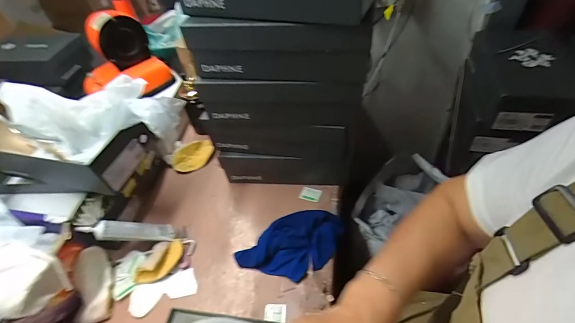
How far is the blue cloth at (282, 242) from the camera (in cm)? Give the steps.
Edge pixels: (263, 273), (335, 214)
Real span ~ 18.9 cm
Span in pixels = sqrt((335 - 263)**2 + (273 - 214)**2) = 93 px
Focal length ~ 300 px
Depth = focal length * real span / span in pixels = 300 * 18.9 / 93 = 61.0 cm
